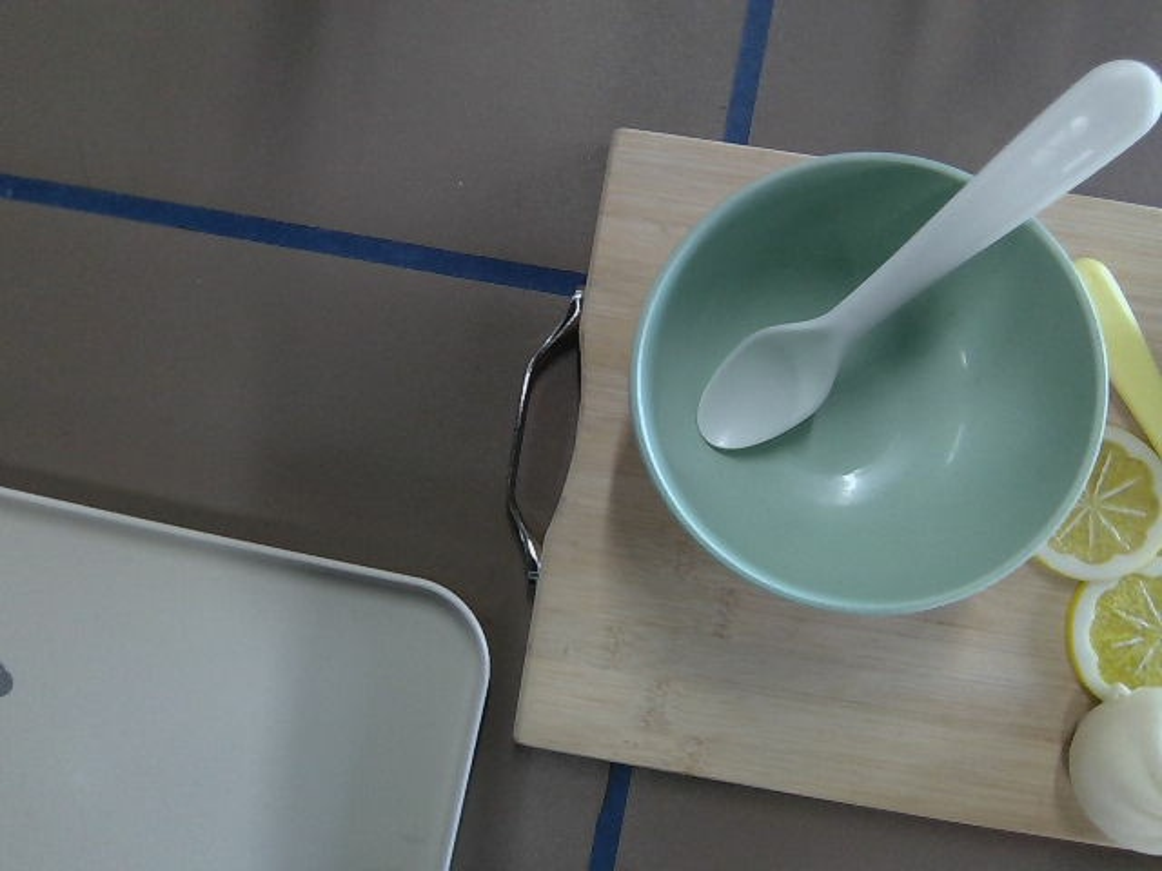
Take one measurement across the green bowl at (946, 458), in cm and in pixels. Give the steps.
Physical size ≈ 13.4 cm
Opposite edges: (674, 254), (1062, 516)
Size in the image = √((1062 - 674)² + (516 - 254)²) = 468 px
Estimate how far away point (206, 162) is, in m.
0.34
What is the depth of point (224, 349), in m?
0.34
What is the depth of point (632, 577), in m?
0.32
